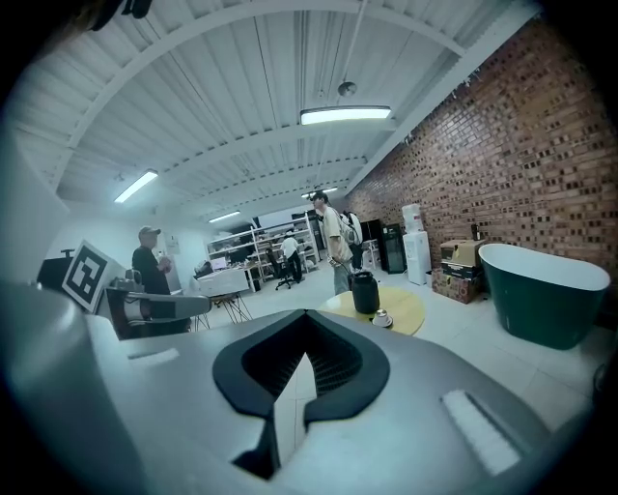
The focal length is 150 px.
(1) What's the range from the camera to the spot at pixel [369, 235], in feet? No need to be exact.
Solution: It's roughly 11ft from the lens.
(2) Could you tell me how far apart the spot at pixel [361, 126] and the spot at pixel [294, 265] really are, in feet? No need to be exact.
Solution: The distance is about 11ft.
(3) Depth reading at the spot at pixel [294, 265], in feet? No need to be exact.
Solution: That's 13ft.
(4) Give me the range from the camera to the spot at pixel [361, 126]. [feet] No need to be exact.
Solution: It's roughly 6ft from the lens.
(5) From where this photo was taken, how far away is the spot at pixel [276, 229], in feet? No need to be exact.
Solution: Somewhere near 16ft.
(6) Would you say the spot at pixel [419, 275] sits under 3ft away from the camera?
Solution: No.
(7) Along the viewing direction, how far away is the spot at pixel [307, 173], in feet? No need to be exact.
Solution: Its depth is about 11ft.
